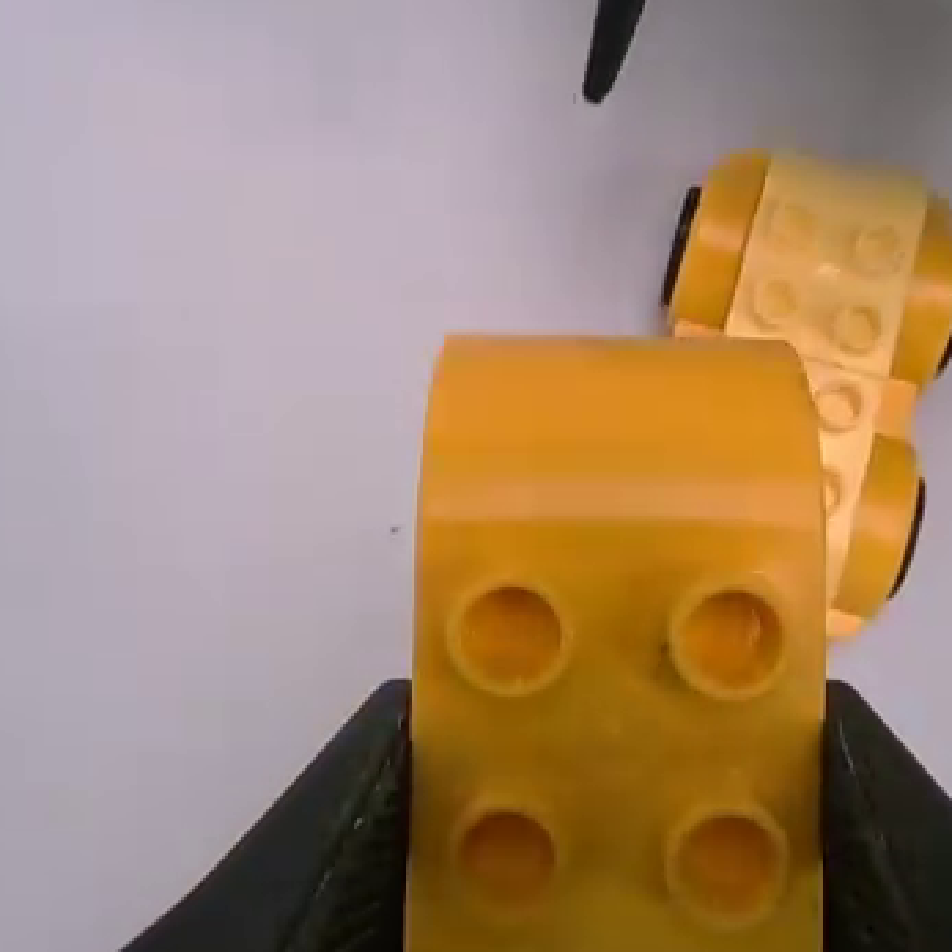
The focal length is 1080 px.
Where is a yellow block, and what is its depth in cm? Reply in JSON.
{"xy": [621, 536], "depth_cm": 8.5}
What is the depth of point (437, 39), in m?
0.259
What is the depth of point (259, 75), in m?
0.257
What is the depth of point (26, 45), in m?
0.260
